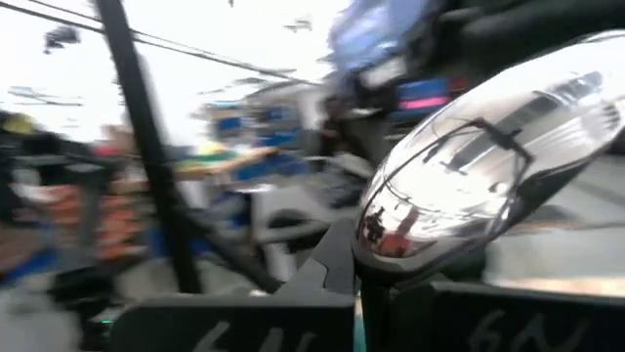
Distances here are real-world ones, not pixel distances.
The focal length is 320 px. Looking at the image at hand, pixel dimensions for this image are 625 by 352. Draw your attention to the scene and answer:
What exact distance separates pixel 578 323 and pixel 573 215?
10.664 ft

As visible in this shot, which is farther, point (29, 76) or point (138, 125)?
point (29, 76)

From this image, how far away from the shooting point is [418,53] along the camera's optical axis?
31.7 centimetres

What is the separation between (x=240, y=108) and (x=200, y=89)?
0.53 metres

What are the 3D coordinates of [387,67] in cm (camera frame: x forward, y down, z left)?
(41.7, -14.4, -9.3)

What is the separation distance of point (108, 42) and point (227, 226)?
1.89 meters

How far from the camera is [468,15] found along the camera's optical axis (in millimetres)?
249

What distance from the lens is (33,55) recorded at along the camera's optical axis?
274.0cm

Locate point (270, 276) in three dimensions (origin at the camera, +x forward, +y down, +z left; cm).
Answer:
(43.2, 13.4, 6.3)

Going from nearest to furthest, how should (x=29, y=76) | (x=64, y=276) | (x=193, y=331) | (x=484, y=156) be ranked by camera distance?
1. (x=193, y=331)
2. (x=484, y=156)
3. (x=64, y=276)
4. (x=29, y=76)

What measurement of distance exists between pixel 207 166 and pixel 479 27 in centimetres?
190.5

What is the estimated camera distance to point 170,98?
376.0cm

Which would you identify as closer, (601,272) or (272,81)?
(601,272)

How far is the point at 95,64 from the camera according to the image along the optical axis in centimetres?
297.6

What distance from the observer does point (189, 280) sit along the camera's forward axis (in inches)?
18.12

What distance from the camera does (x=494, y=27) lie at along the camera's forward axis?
0.23 m

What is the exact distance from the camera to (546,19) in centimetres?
20.8
